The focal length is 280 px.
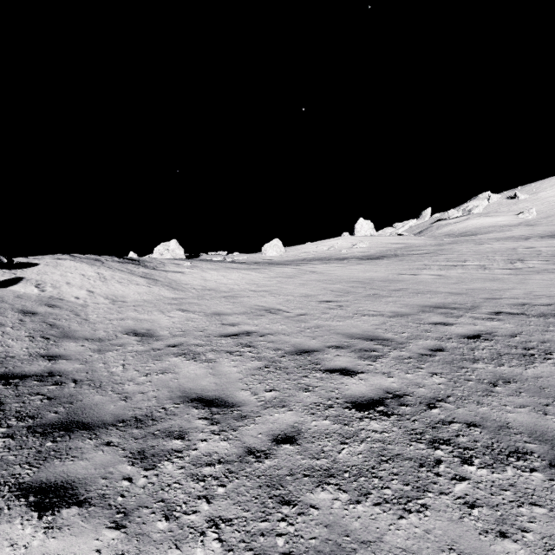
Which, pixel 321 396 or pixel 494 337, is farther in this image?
pixel 494 337

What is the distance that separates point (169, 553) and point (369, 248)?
116 ft

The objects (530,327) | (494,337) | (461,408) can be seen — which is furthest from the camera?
(530,327)

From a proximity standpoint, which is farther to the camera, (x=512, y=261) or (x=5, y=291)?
(x=512, y=261)

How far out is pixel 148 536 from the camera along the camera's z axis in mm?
2262

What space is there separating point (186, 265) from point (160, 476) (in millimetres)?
17001

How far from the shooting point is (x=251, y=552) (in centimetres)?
214

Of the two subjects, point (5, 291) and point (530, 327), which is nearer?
point (530, 327)

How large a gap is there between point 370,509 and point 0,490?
134 inches

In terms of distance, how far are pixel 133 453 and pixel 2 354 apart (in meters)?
4.77

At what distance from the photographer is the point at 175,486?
9.04 ft

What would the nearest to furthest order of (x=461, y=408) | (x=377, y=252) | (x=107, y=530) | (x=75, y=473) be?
(x=107, y=530)
(x=75, y=473)
(x=461, y=408)
(x=377, y=252)

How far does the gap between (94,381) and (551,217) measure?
3918 inches

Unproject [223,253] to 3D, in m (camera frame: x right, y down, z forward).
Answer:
(-7.92, -3.48, 40.53)

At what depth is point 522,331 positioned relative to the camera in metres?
6.67

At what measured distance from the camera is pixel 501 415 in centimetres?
360

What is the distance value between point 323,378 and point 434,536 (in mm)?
2707

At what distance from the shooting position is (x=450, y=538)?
2.14m

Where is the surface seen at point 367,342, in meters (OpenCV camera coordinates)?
(2.10, 1.51, 6.49)

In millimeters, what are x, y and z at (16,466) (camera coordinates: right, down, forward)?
(-2691, 1956, 2865)

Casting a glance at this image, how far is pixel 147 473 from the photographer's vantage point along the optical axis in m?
2.91

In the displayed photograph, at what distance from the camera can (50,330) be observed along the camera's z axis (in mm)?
7086

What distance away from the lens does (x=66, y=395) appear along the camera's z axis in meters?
4.36
